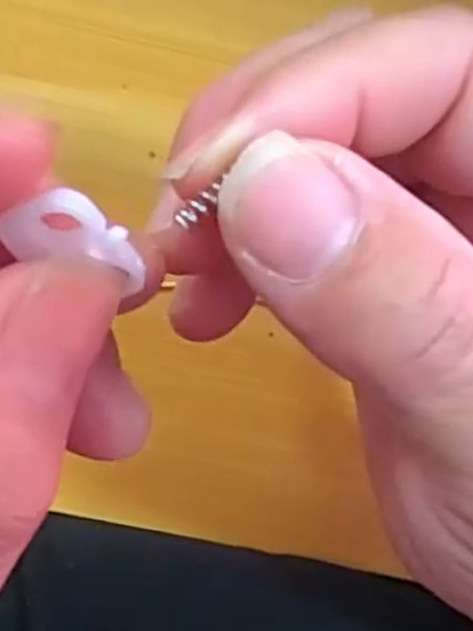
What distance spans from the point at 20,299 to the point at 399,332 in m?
0.04

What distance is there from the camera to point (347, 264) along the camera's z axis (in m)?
0.09

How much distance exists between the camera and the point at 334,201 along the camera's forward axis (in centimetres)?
9.6

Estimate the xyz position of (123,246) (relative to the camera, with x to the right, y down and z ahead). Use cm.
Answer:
(-1.3, -0.8, 9.8)

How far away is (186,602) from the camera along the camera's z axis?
0.23m

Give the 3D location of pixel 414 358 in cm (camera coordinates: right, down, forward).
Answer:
(2.1, 0.5, 9.3)

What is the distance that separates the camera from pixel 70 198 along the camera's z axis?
0.303ft

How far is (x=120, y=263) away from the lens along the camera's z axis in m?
0.10

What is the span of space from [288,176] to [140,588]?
0.16 metres

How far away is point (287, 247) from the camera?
9.5 cm

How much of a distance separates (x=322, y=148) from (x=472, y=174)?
0.02 metres

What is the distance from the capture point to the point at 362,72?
3.89 inches

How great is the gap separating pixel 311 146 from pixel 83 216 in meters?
0.03

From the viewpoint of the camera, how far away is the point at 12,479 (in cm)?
9.3

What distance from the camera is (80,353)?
0.10 metres

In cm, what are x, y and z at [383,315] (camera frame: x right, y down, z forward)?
(1.7, 0.0, 9.3)

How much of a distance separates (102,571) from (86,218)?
5.93 inches
